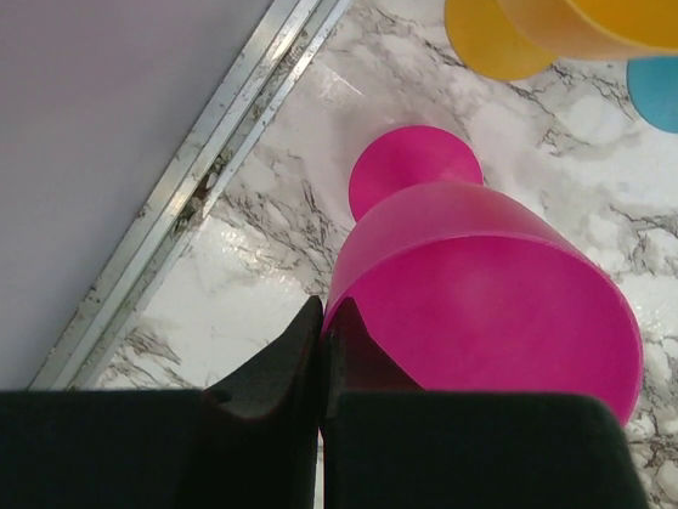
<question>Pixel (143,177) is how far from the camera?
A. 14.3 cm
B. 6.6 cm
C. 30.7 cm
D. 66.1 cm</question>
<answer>C</answer>
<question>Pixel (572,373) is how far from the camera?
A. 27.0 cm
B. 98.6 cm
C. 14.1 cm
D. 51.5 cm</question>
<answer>C</answer>
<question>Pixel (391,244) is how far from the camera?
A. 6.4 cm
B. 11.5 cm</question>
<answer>B</answer>
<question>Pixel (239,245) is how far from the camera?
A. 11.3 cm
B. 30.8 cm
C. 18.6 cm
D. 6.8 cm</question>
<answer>B</answer>
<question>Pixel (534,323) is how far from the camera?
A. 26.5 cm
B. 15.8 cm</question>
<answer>B</answer>
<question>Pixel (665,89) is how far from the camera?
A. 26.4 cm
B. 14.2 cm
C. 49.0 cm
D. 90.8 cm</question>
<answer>A</answer>
